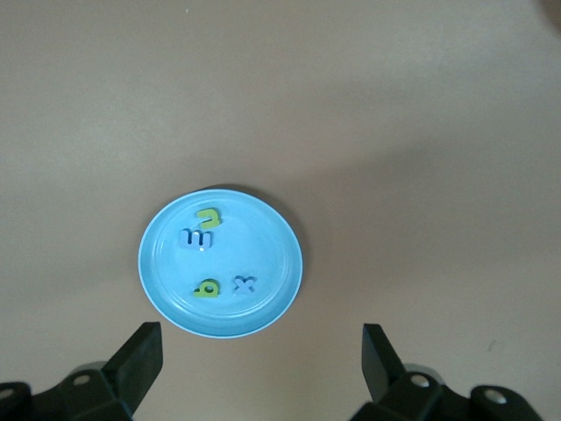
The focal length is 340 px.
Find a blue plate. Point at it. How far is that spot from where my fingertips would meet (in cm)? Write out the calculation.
Where the fingertips would meet: at (262, 342), depth ~ 16.4 cm
Blue plate: at (221, 254), depth ~ 43.6 cm
Forward = object depth - fingertip depth = 43.6 - 16.4 = 27.2 cm
Right of the fingertips ~ -6.9 cm
Down from the fingertips ~ -1.0 cm
Distance = sqrt(forward**2 + right**2 + down**2) = sqrt(27.2**2 + (-6.9)**2 + (-1.0)**2) = 28.1 cm
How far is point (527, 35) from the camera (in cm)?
38.5
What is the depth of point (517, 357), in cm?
51.3
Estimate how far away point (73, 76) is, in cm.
37.3
